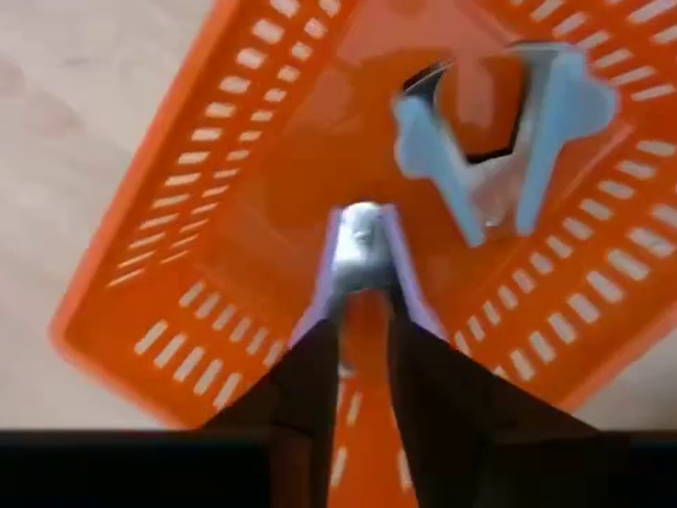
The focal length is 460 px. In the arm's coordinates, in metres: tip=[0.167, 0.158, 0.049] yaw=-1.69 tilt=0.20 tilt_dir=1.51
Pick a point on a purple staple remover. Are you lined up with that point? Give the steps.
Purple staple remover: pixel (360, 254)
Spot straight below the gripper: (378, 251)
Error right in the image ≈ -0.002 m
Error up in the image ≈ 0.014 m
Image right, in the arm's axes = (cos(yaw), sin(yaw)) = (cos(-1.69), sin(-1.69)) = (-0.119, -0.993)
Image up, in the arm's axes = (-sin(yaw), cos(yaw)) = (0.993, -0.119)
Move = error right * image right + error up * image up = -0.002 * (-0.119, -0.993) + 0.014 * (0.993, -0.119) = (0.014, 0.000) m
New position = tip + move = (0.167, 0.158) + (0.014, 0.000) = (0.181, 0.158) m
Distance to move = sqrt(0.014^2 + 0.000^2) = 0.014 m
Lined up (within 0.02 m)? 0.014 < 0.02, so yes
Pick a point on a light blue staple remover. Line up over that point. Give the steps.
Light blue staple remover: pixel (546, 143)
Spot straight below the gripper: (378, 251)
Error right in the image ≈ 0.045 m
Error up in the image ≈ 0.041 m
Image right, in the arm's axes = (cos(yaw), sin(yaw)) = (cos(-1.69), sin(-1.69)) = (-0.119, -0.993)
Image up, in the arm's axes = (-sin(yaw), cos(yaw)) = (0.993, -0.119)
Move = error right * image right + error up * image up = 0.045 * (-0.119, -0.993) + 0.041 * (0.993, -0.119) = (0.035, -0.050) m
New position = tip + move = (0.167, 0.158) + (0.035, -0.050) = (0.202, 0.108) m
Distance to move = sqrt(0.035^2 + (-0.050)^2) = 0.061 m
Lined up already (within 0.02 m)? 0.061 >= 0.02, so no
